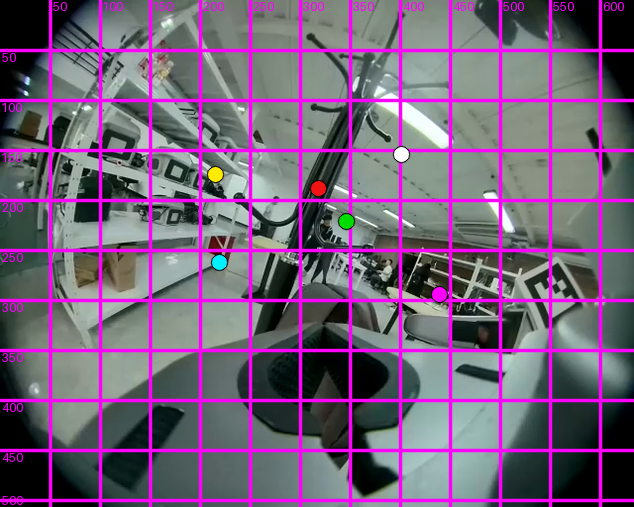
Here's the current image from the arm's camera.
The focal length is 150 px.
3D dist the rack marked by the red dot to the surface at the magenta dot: 4.67 m
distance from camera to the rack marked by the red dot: 0.28 m
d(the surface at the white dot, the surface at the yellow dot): 3.01 m
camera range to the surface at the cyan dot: 2.05 m
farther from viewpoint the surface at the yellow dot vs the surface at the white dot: The surface at the white dot
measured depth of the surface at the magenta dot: 3.34 m
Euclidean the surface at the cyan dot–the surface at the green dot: 4.33 m
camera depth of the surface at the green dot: 5.32 m
